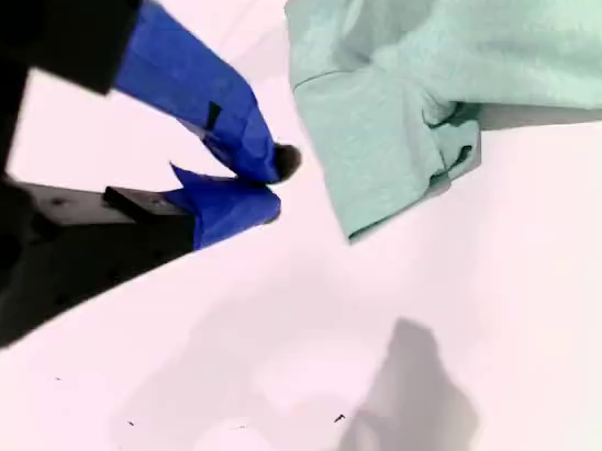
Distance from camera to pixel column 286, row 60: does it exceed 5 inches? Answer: yes
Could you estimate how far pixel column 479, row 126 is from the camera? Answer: 6.2 inches
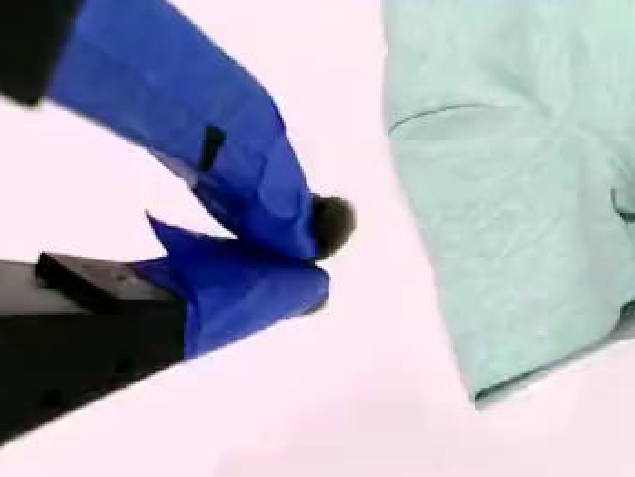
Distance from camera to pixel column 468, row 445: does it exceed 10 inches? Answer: no
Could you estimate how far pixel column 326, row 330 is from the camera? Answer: 8.4 inches
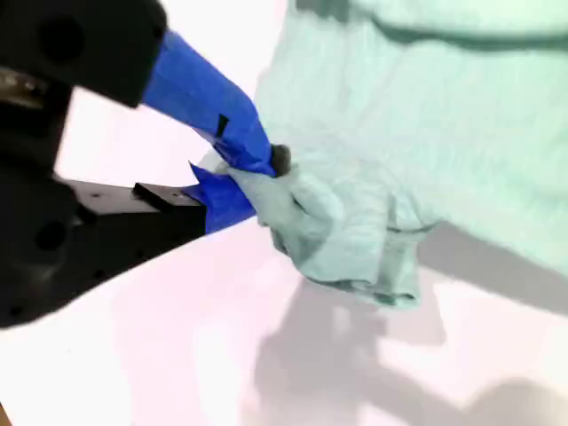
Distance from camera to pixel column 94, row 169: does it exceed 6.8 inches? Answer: yes
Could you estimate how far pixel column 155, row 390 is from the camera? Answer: 8.1 inches
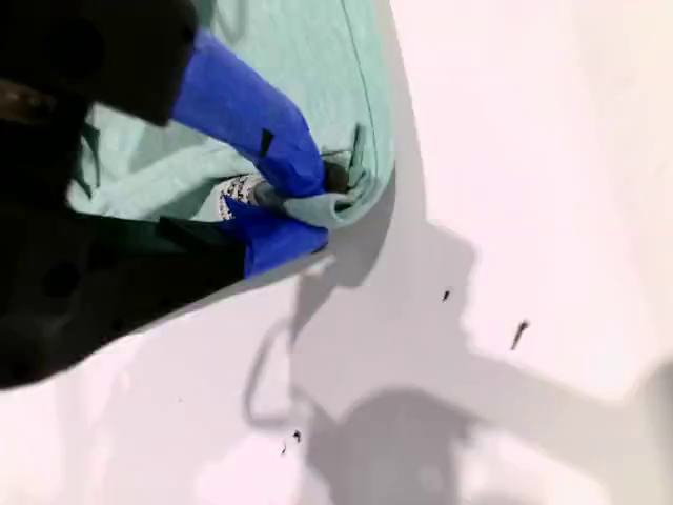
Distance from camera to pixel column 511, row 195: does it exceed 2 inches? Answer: yes
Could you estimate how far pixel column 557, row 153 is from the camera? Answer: 3.5 inches
